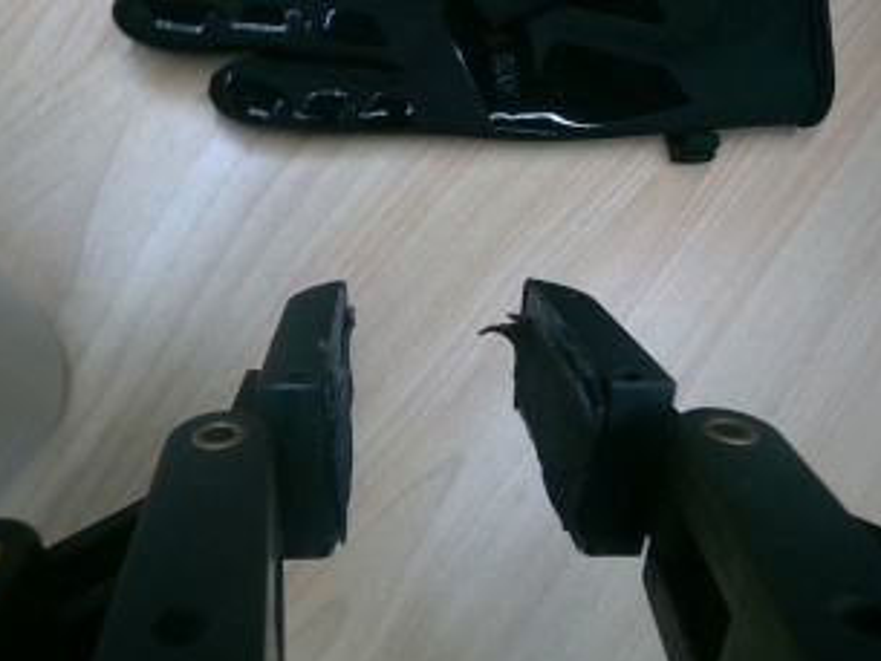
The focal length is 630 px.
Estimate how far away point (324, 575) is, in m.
0.166
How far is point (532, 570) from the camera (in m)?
0.173
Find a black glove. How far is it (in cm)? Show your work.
Pixel: (483, 67)
Opposite edges: (212, 80), (833, 80)
Size in the image = 833 − 212 = 621 px
Real size ≈ 19.1 cm
Distance = focal length × real size / size in the image = 630 × 19.1 / 621 = 19.4 cm
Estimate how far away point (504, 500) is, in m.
0.175
